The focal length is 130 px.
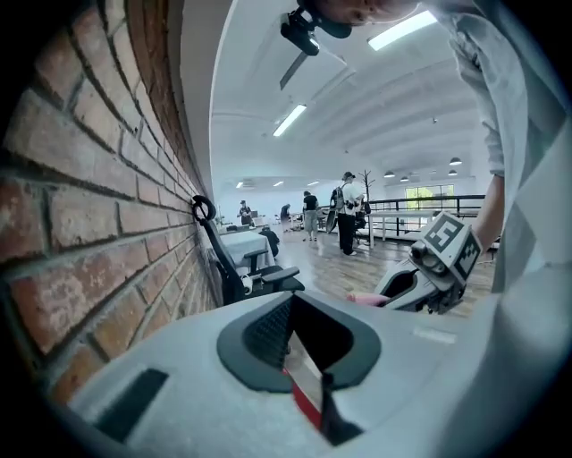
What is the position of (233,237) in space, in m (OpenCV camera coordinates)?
(-0.681, 0.084, 1.537)

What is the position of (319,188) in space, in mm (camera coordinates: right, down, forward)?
(1144, -1675, 5133)

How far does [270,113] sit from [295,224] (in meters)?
3.729

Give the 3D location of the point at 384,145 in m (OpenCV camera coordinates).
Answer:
(3.314, -3.006, 3.705)

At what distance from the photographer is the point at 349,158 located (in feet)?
14.706

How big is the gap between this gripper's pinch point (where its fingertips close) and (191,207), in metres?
0.887

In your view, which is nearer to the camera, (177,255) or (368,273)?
(177,255)

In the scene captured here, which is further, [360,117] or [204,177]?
[360,117]

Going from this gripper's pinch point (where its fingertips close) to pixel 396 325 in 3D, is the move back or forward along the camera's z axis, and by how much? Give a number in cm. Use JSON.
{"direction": "back", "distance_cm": 5.8}

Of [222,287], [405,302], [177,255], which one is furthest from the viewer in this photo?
[222,287]

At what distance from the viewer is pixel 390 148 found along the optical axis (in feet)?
12.349

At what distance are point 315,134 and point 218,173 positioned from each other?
10.219 ft

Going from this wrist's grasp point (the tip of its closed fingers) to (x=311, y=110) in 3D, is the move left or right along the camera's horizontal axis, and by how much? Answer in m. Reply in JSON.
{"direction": "right", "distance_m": 0.486}

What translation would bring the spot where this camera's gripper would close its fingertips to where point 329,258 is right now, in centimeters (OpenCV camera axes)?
(83.2, 54.5, 271.7)

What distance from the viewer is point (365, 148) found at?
4.139 meters

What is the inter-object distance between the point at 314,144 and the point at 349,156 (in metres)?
1.507

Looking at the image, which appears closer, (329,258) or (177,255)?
(177,255)

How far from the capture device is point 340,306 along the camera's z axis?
82 mm

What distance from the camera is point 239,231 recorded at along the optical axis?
7.568 ft

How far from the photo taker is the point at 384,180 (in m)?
4.841

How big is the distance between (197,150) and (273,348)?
38.92 inches

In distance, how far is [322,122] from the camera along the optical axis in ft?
9.889

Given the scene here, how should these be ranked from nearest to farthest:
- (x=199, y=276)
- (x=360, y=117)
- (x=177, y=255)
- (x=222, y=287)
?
(x=177, y=255) → (x=199, y=276) → (x=222, y=287) → (x=360, y=117)

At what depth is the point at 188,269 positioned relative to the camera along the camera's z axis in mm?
441

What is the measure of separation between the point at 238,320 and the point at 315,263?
2.660 meters

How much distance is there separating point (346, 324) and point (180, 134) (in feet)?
2.695

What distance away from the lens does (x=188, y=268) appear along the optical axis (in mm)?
447
